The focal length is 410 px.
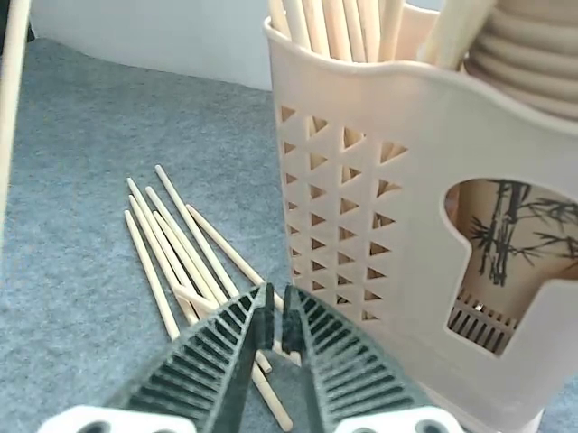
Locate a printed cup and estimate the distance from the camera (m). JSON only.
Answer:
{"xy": [506, 244], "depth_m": 0.133}

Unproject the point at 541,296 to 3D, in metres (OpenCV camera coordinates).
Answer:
(0.076, 0.025, 0.128)

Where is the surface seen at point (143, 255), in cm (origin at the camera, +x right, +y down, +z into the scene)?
(-10.5, 2.6, 27.3)

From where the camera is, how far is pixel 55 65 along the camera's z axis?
57.1 centimetres

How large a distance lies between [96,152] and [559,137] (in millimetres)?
387

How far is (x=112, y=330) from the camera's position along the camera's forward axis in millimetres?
232

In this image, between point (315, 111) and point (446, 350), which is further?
point (446, 350)

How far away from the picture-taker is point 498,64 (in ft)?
0.347

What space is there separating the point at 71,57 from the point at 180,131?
1.014 ft

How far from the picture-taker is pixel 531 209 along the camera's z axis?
118 millimetres

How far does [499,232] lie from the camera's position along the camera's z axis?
132mm

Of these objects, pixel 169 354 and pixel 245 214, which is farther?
pixel 245 214

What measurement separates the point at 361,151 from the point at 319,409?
88 mm

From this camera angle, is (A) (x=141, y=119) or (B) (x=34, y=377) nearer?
(B) (x=34, y=377)

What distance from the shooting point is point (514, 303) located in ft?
0.465

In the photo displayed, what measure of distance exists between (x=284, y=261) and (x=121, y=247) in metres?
0.114

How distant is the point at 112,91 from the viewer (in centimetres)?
50.1

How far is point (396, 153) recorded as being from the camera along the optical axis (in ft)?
0.447
